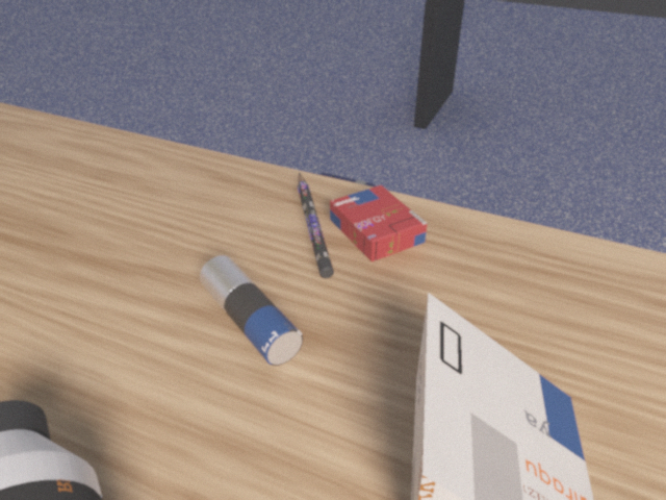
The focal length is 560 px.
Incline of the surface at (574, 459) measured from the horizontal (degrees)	38 deg
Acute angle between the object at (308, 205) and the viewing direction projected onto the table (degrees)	10 deg
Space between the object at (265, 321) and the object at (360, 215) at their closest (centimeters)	7.1 cm
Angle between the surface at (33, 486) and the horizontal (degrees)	28 deg
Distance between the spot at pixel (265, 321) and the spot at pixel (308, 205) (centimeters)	12.1 cm
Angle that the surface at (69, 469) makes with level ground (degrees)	53 deg
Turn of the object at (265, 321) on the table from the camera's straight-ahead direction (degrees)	36 deg
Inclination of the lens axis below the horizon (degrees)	38 deg
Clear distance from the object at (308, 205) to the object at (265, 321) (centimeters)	3.9 cm
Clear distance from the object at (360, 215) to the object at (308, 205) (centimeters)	0.8 cm
